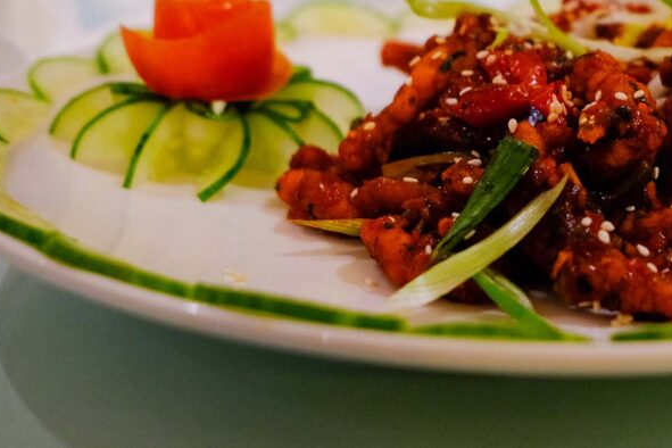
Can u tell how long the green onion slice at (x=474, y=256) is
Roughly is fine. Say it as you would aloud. two inches
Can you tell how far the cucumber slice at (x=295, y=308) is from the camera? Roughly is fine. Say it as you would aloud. twelve inches
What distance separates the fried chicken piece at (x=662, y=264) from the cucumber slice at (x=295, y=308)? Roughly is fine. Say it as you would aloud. three inches
